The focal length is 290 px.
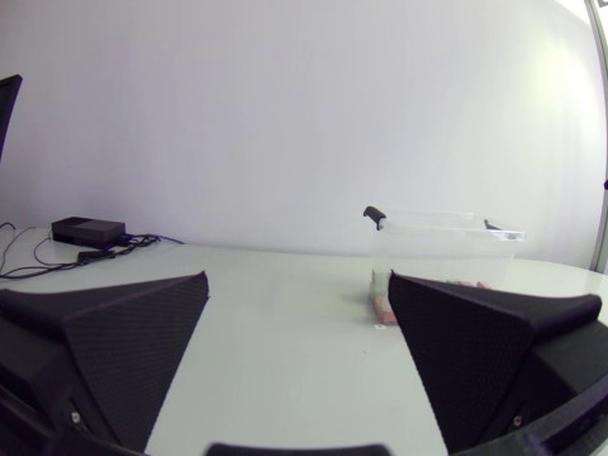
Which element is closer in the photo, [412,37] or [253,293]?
[253,293]

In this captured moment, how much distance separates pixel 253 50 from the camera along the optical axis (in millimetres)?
685

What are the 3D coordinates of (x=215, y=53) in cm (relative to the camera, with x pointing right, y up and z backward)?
(-25.1, 49.3, -68.2)

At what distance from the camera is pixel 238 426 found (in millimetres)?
238

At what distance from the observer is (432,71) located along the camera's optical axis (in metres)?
0.708

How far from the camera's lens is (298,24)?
66.8 centimetres

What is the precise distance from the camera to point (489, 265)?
41.9 cm

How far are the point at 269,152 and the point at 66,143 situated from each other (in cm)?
74.5

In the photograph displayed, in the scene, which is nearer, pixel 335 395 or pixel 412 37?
pixel 335 395

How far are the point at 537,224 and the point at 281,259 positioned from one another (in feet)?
3.157

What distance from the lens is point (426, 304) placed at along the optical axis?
0.081 metres

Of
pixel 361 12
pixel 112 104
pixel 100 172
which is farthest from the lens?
pixel 100 172

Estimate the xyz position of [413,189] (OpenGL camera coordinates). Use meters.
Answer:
(0.321, 0.109, -0.793)

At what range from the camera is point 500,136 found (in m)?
0.758

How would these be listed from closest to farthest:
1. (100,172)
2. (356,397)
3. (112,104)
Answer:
(356,397)
(112,104)
(100,172)

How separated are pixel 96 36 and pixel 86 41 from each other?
5.0 centimetres

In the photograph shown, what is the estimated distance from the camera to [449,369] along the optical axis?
67 mm

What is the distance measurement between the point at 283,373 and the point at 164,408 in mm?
155

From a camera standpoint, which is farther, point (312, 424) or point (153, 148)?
point (153, 148)

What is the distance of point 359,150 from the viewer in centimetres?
76.3

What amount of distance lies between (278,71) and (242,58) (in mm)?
110

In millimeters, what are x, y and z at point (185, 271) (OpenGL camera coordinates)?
(-267, -102, -608)

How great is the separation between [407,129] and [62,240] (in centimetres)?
108.5
